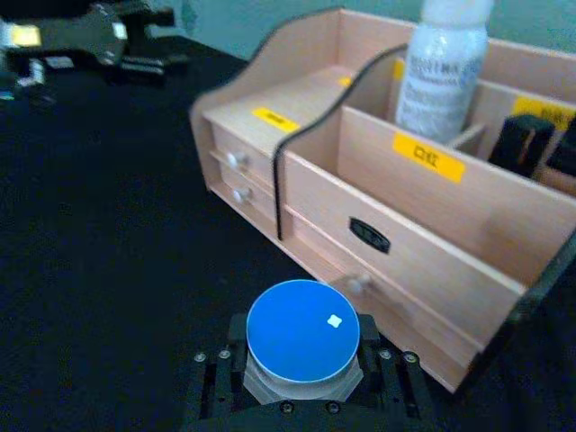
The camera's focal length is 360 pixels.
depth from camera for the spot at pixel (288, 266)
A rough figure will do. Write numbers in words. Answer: two hundred eighty-four millimetres
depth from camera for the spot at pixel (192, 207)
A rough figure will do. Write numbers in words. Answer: three hundred forty-four millimetres
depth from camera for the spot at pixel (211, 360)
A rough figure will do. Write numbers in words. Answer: one hundred thirty-seven millimetres
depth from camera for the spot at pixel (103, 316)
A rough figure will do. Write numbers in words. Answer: two hundred fifty-six millimetres
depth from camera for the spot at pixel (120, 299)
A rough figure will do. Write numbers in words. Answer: two hundred sixty-six millimetres
